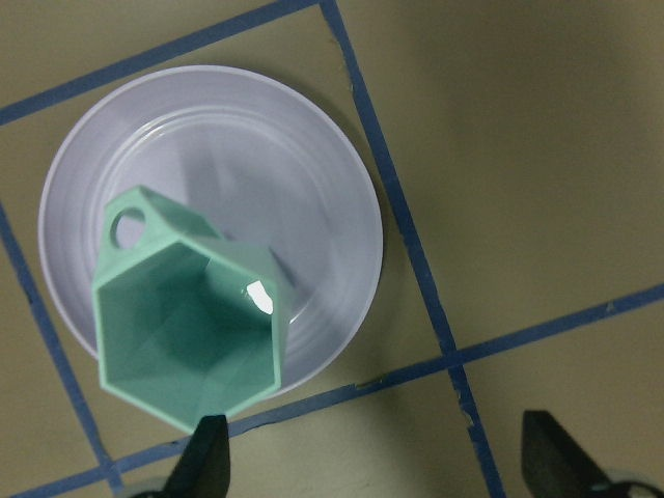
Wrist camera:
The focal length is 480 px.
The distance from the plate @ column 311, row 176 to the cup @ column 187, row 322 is 0.112 m.
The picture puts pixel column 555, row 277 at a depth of 0.299 m.
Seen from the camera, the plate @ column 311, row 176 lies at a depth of 0.289 m.
